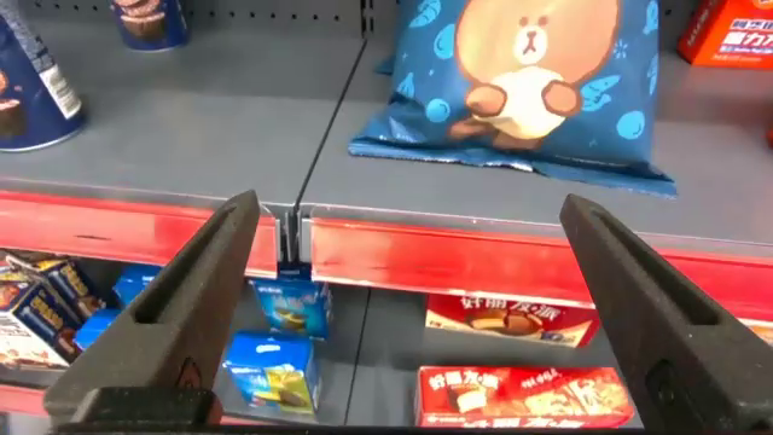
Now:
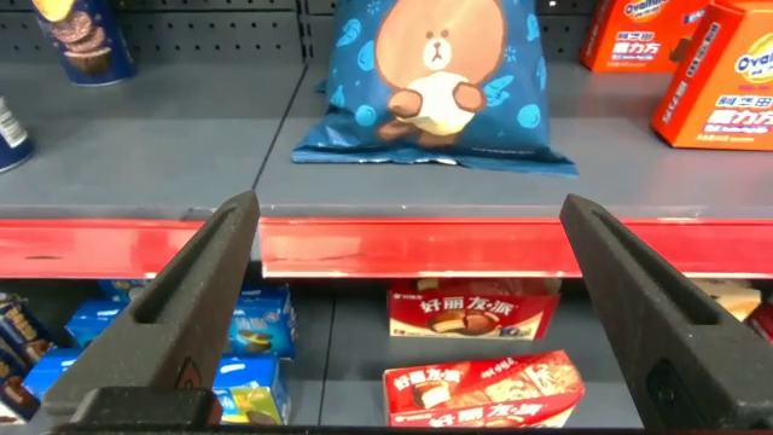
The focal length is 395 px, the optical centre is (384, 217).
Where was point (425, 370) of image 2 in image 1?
[462, 371]
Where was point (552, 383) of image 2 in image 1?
[598, 402]
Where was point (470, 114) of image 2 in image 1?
[560, 118]
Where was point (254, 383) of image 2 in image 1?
[288, 366]
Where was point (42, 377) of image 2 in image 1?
[88, 335]
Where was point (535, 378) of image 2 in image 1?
[580, 395]
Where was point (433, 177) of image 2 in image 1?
[504, 183]
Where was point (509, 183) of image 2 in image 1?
[594, 199]
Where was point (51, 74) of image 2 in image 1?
[106, 36]
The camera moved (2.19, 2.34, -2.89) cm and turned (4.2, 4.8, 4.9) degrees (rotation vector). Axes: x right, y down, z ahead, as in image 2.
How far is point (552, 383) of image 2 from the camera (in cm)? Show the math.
Match in image 1: (598, 402)
Lens distortion: small
Without the rotation = (598, 402) rotated by (-4.2, -4.8, -4.9) degrees = (579, 412)
Parallax in y = 412 - 383 = 29 px
Pixels from centre = 412 - 217 = 195 px
Depth = (focal length · move down - pixels from centre · move ahead) / parallax = (395 · 2.34 - 195 · (-2.89)) / 29 = (924.3 - (-563.55)) / 29 = 1487.85 / 29 = 51.3 cm
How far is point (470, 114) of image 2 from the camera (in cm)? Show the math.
Match in image 1: (560, 118)
Lens distortion: small
Without the rotation = (560, 118) rotated by (-4.2, -4.8, -4.9) degrees = (512, 138)
Parallax in x = 512 - 470 = 42 px
Pixels from centre = 512 - 384 = 128 px
Depth = (focal length · move right - pixels from centre · move ahead) / parallax = (395 · 2.19 - 128 · (-2.89)) / 42 = (865.05 - (-369.92)) / 42 = 1234.97 / 42 = 29.4 cm
